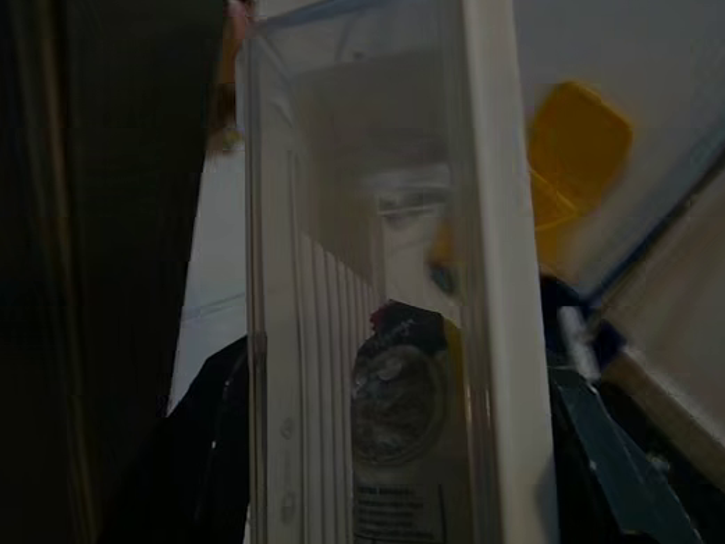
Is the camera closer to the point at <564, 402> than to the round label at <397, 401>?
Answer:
yes
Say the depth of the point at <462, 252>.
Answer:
about 8.3cm
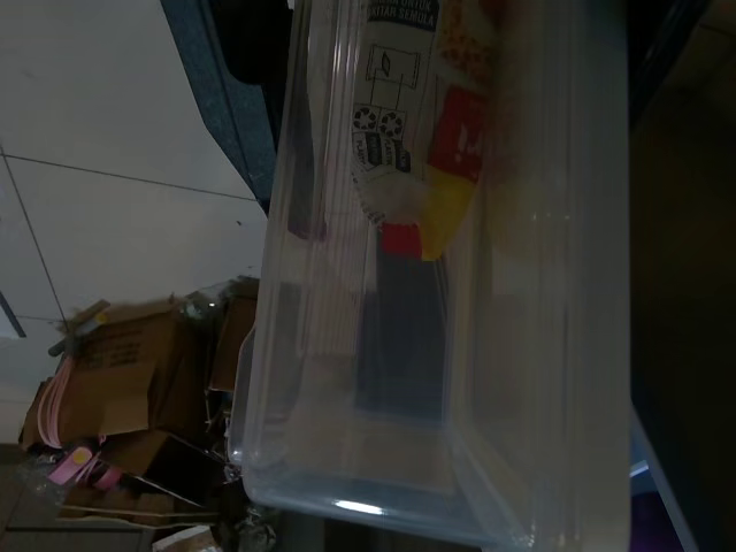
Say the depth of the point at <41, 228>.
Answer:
about 99.0cm
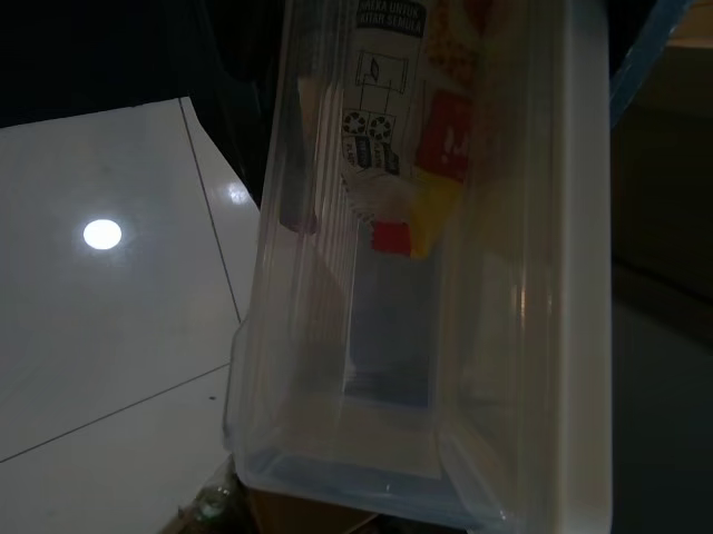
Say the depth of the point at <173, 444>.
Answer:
about 94.9cm
